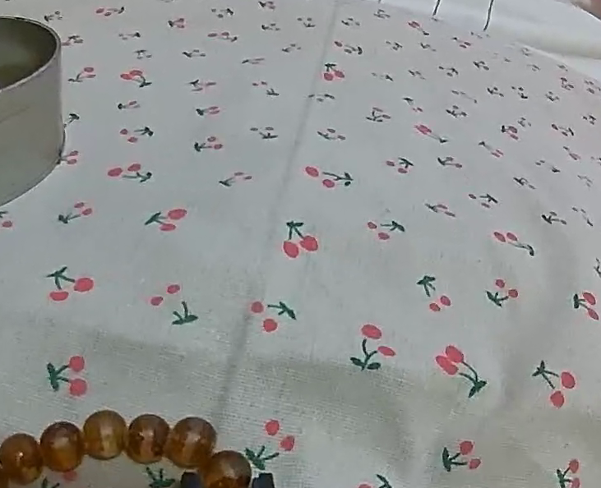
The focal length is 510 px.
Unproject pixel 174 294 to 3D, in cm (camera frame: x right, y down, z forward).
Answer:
(-3.6, 1.4, 14.3)

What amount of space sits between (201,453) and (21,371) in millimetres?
54

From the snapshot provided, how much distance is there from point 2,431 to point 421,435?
4.51 inches

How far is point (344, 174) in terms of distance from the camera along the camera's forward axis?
20.9 centimetres

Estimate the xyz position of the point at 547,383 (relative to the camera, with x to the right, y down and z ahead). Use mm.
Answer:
(82, 40, 147)

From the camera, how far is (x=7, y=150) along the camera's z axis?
16.2cm

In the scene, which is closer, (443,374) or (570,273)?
(443,374)

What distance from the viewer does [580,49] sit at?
1.623 feet

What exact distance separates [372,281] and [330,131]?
9.6 centimetres

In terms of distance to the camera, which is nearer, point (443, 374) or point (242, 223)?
point (443, 374)

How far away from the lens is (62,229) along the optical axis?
16.0 centimetres

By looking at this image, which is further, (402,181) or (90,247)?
(402,181)

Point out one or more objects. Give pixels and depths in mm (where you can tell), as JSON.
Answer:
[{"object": "cherry-print bed sheet", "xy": [390, 227], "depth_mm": 188}, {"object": "amber bead bracelet", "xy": [69, 446]}]

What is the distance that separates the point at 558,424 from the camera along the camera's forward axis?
139 millimetres

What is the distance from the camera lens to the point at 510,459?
0.133 meters

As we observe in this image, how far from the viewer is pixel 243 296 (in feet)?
0.485

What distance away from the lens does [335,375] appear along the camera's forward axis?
0.135 m
